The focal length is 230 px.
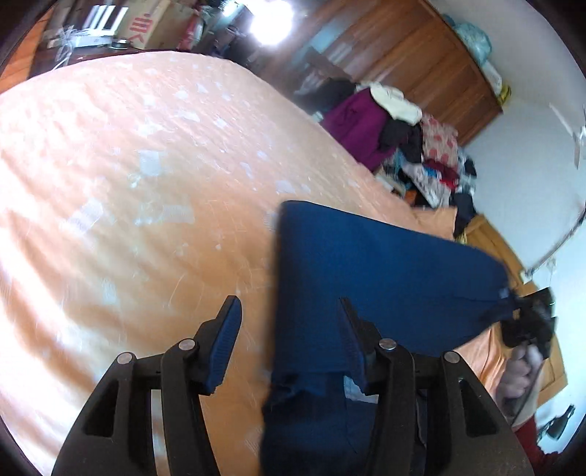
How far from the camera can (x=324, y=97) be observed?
1.262m

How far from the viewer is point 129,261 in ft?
0.439

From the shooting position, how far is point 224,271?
18.7 cm

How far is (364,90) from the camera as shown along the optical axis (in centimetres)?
108.2

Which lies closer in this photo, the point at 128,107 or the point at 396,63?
the point at 128,107

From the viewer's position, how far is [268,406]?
13.6 centimetres

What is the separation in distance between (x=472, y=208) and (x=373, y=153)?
0.962 m

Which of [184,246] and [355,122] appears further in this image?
[355,122]

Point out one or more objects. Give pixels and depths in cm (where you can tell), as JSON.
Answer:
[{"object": "wooden wardrobe", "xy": [421, 55]}, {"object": "orange bedspread", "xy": [110, 176], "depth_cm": 14.7}]

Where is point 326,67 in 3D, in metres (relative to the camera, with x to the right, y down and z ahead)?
(0.271, -1.370, 1.337)

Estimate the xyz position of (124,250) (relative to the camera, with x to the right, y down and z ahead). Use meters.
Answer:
(-0.124, 0.005, 0.135)

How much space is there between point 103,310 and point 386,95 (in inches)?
60.72

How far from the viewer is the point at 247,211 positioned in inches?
9.86

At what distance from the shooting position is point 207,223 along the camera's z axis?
20.2 centimetres

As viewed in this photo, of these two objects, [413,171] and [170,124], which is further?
[413,171]

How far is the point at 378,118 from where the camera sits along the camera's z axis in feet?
3.719

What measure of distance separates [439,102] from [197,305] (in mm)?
2278

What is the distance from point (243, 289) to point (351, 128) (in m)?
1.312
